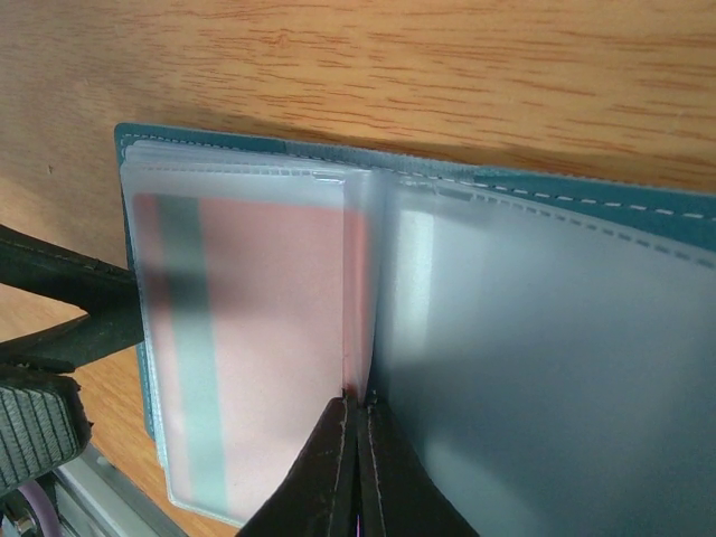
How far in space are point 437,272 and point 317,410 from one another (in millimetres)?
42

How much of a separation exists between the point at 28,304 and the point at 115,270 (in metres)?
0.139

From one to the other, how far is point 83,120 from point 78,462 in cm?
19.1

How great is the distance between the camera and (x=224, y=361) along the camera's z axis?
102mm

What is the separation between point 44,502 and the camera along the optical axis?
24.1cm

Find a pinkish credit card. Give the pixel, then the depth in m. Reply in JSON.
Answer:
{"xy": [356, 303], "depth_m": 0.084}

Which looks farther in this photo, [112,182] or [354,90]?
[112,182]

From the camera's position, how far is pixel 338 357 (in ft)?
0.292

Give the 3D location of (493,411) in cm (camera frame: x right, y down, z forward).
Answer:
(2.5, 2.6, 7.7)

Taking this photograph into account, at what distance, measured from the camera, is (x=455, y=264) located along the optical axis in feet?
0.246

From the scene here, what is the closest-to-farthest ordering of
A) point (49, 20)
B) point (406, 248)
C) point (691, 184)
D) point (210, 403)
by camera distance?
1. point (691, 184)
2. point (406, 248)
3. point (210, 403)
4. point (49, 20)

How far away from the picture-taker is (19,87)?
15.9 centimetres

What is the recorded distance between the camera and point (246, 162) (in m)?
0.086

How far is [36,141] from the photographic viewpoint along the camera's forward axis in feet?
0.530

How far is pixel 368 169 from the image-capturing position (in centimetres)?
7.9

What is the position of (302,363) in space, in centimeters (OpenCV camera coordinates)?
(-1.1, 2.1, 9.3)

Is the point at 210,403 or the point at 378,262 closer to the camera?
the point at 378,262

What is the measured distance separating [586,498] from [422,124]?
0.227 feet
